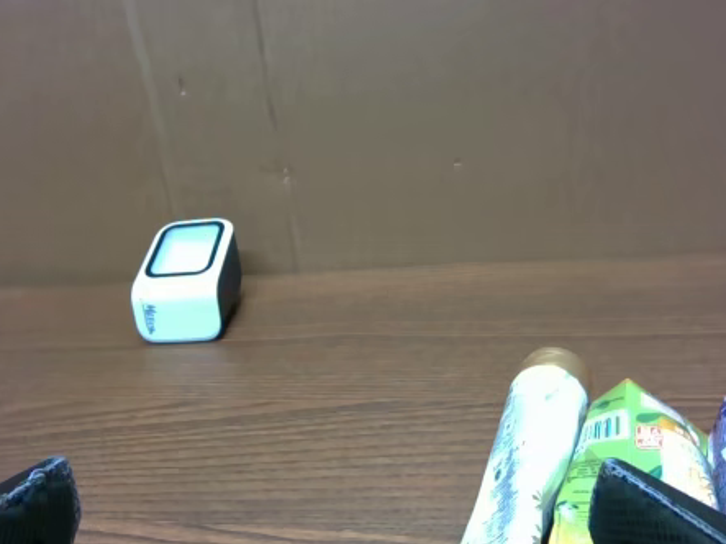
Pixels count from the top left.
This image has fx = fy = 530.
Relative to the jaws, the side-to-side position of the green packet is 16cm right.
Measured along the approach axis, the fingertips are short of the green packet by 15cm.
